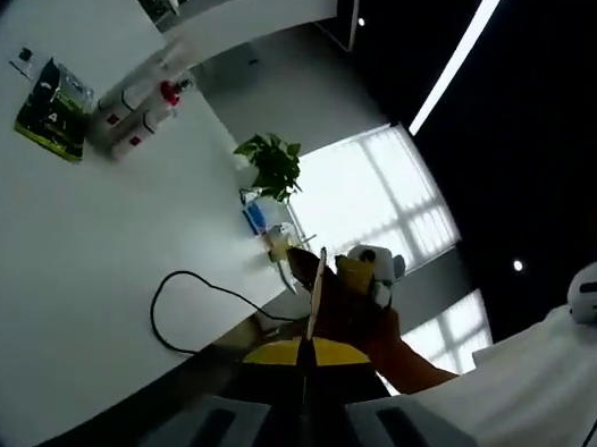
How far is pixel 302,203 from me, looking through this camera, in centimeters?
265.0 centimeters.

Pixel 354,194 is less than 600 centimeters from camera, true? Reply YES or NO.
YES.

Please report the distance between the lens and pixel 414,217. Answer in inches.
101.5 inches.

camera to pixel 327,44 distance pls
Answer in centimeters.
284.8 centimeters.

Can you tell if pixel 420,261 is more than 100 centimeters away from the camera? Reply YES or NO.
YES.

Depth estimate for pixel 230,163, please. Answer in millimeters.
1204 millimeters.

